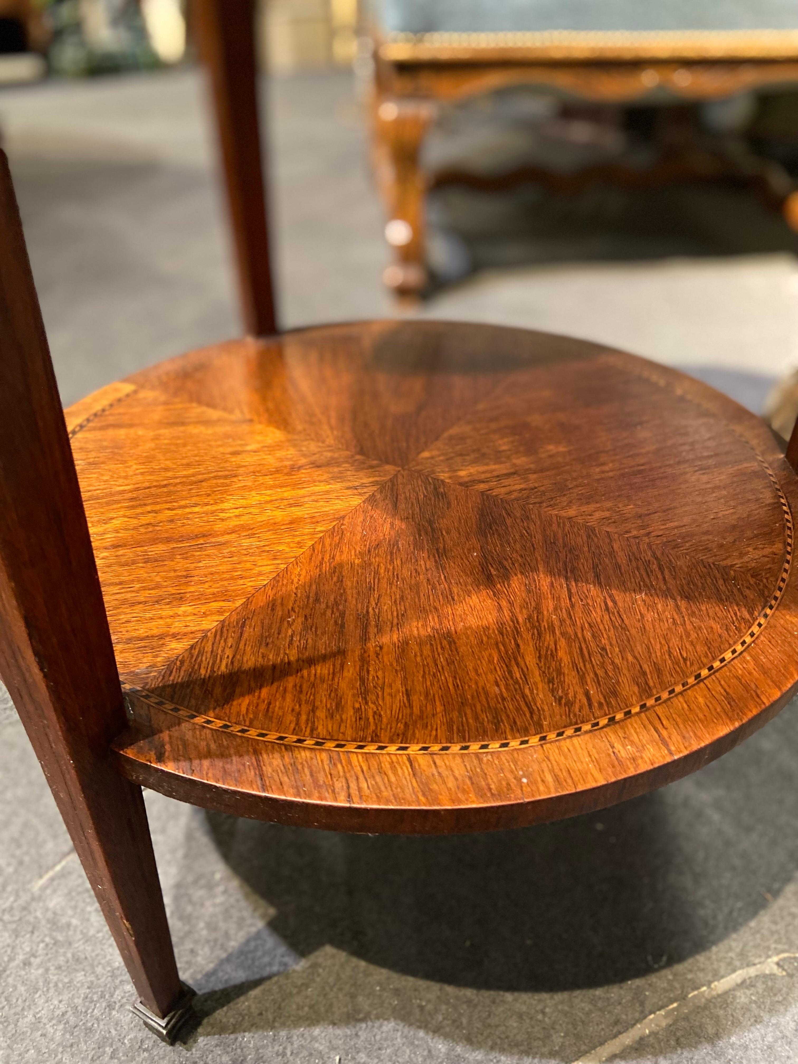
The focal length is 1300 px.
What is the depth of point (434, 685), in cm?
64.0
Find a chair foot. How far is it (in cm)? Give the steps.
Position in the image: (169, 1019)
Edge pixels: (145, 1026), (195, 996)
Size in the image = sqrt((195 - 145)^2 + (1026 - 996)^2) = 58 px
Physical size: about 3.3 cm
Distance = focal length * physical size / size in the image = 1300 * 3.3 / 58 = 74.0 cm
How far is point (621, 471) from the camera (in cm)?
79.2
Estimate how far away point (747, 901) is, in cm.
81.9
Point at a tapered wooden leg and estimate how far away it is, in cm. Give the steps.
Position in the image: (118, 872)
Edge pixels: (22, 702), (176, 1031)
Size in the image = sqrt((176 - 22)^2 + (1031 - 702)^2) = 363 px
Physical size: about 18.5 cm
Distance = focal length * physical size / size in the image = 1300 * 18.5 / 363 = 66.3 cm
